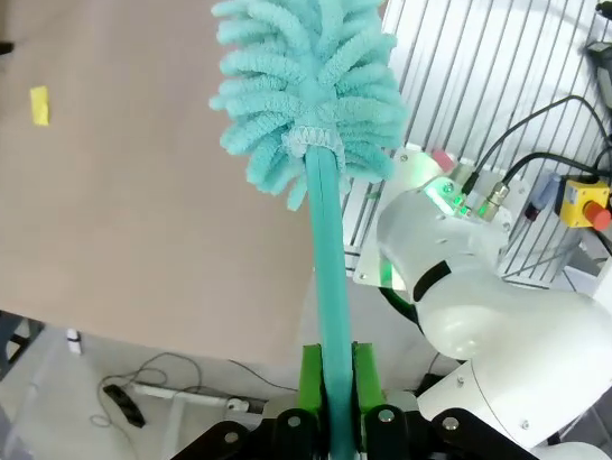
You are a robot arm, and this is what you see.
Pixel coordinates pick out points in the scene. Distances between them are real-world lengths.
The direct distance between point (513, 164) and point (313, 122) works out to 55.2 centimeters.
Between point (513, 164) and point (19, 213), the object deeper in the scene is point (513, 164).
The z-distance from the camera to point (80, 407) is 200.5 centimeters.
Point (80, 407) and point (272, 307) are 219.1 centimeters apart.
